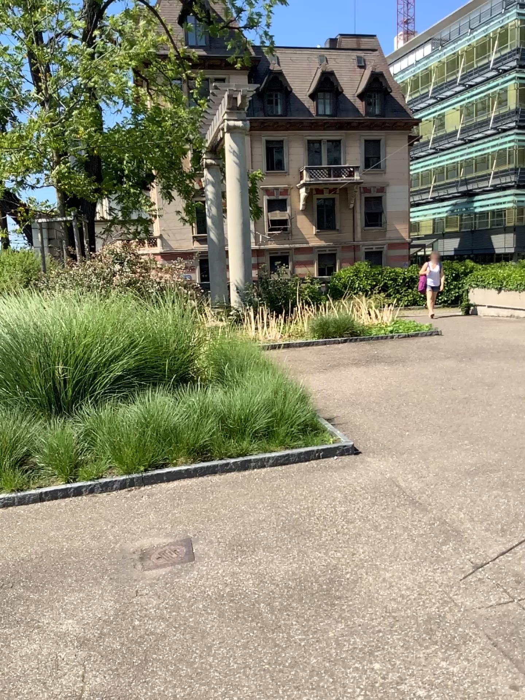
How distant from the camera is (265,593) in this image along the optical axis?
2576mm

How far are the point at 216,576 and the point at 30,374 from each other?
2.50 meters

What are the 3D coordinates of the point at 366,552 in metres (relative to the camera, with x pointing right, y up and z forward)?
(0.52, -1.04, 2.86)

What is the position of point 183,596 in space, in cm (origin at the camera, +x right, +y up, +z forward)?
(-35, -114, 261)

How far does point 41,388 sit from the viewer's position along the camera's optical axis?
465 cm

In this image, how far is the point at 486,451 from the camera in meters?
4.06

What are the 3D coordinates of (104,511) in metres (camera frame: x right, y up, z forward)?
(-0.97, -1.05, 3.59)

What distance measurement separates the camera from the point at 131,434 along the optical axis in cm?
416

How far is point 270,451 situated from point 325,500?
0.85 metres

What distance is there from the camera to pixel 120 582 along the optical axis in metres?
2.77

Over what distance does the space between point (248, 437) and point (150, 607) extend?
2.01 m

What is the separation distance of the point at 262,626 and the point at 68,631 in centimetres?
81

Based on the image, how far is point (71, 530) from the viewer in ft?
11.0

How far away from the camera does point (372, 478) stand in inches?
149

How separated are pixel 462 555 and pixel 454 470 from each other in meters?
1.10

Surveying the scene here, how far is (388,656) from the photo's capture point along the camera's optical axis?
2111 mm

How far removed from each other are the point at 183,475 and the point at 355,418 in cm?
166

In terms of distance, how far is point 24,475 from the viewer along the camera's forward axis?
4.05 meters
